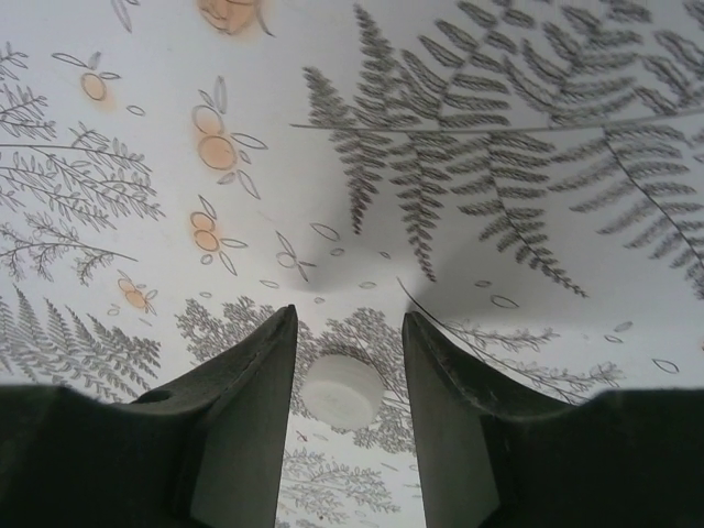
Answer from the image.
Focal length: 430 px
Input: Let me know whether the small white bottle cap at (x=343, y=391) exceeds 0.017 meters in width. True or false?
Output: true
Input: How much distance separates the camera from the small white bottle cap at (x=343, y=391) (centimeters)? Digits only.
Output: 16.6
